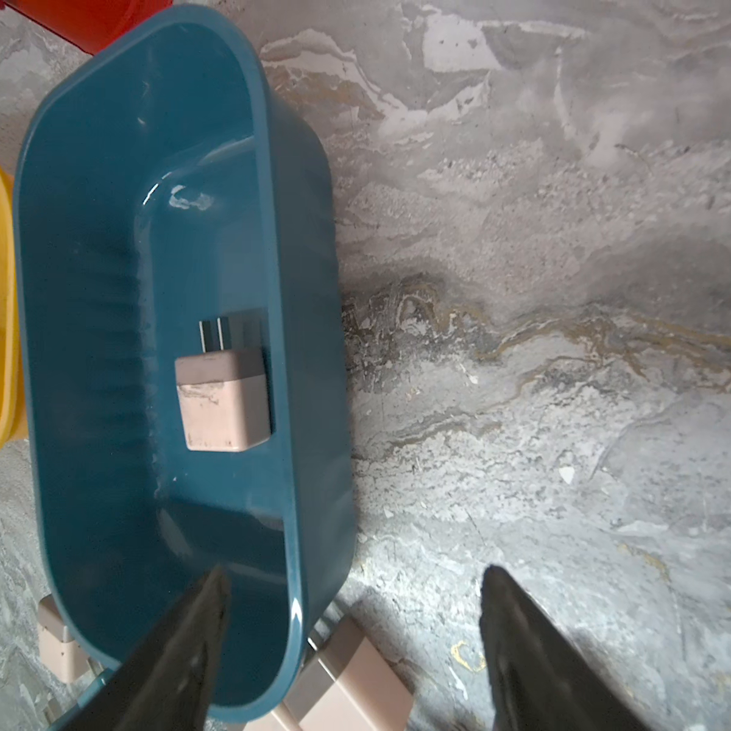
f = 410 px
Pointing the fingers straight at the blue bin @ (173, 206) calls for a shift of 4 inches left and 2 inches up.
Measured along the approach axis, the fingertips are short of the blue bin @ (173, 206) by 7 inches.
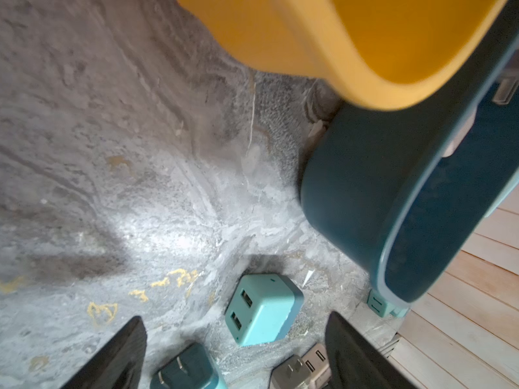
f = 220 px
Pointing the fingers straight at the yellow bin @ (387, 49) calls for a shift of 2 inches right and 4 inches up.
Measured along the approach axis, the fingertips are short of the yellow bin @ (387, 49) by 1 inch.
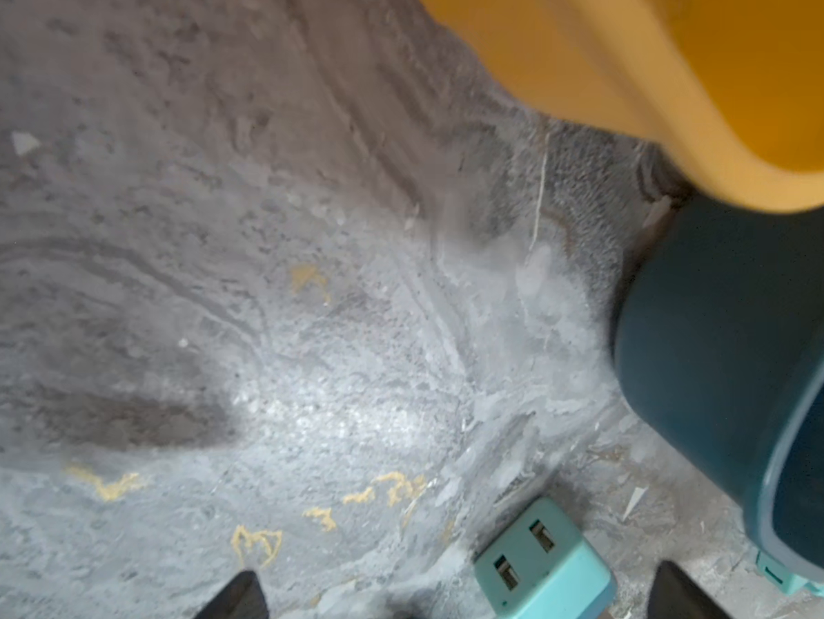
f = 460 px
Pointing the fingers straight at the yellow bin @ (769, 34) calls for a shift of 3 inches right and 4 inches up.
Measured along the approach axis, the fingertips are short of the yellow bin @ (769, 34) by 2 inches.
